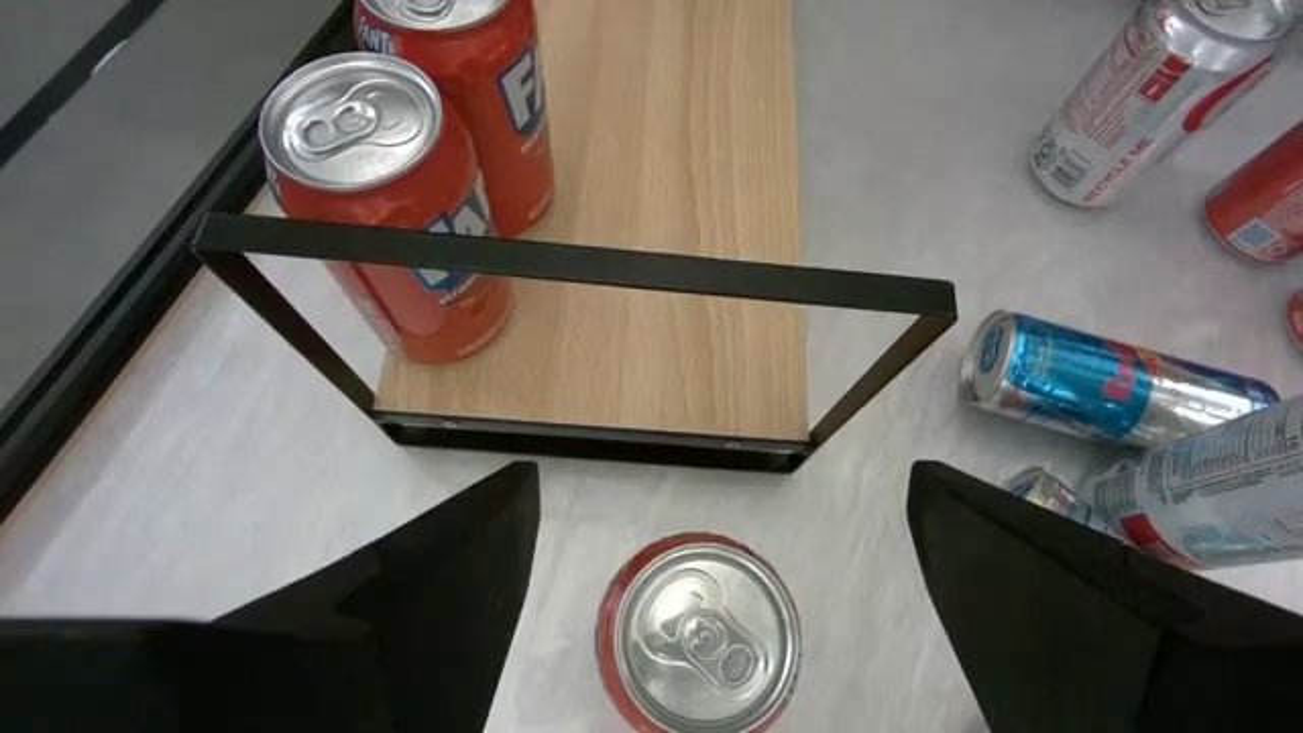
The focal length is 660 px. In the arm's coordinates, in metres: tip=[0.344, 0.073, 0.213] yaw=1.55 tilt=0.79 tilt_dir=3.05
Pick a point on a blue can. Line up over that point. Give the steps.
Blue can: at (1073, 383)
Going straight down, the gripper lands at: (669, 577)
Error right in the image: about 0.203 m
Error up in the image: about 0.101 m
Image right, in the arm's axes = (cos(yaw), sin(yaw)) = (cos(1.55), sin(1.55)) = (0.021, 1.000)
Image up, in the arm's axes = (-sin(yaw), cos(yaw)) = (-1.000, 0.021)
Move = error right * image right + error up * image up = 0.203 * (0.021, 1.000) + 0.101 * (-1.000, 0.021) = (-0.097, 0.205) m
Target = tip + move = (0.344, 0.073) + (-0.097, 0.205) = (0.247, 0.278) m
Distance to move = sqrt((-0.097)^2 + 0.205^2) = 0.227 m
Lined up to begin with (within 0.02 m)? 0.227 >= 0.02, so no
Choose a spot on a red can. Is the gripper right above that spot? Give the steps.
Red can: at (469, 39)
Going straight down, the gripper lands at: (669, 577)
Error right in the image: about -0.069 m
Error up in the image: about 0.166 m
Image right, in the arm's axes = (cos(yaw), sin(yaw)) = (cos(1.55), sin(1.55)) = (0.021, 1.000)
Image up, in the arm's axes = (-sin(yaw), cos(yaw)) = (-1.000, 0.021)
Move = error right * image right + error up * image up = -0.069 * (0.021, 1.000) + 0.166 * (-1.000, 0.021) = (-0.167, -0.066) m
Target = tip + move = (0.344, 0.073) + (-0.167, -0.066) = (0.177, 0.007) m
Distance to move = sqrt((-0.167)^2 + (-0.066)^2) = 0.180 m
Lined up (within 0.02 m)? 0.180 >= 0.02, so no
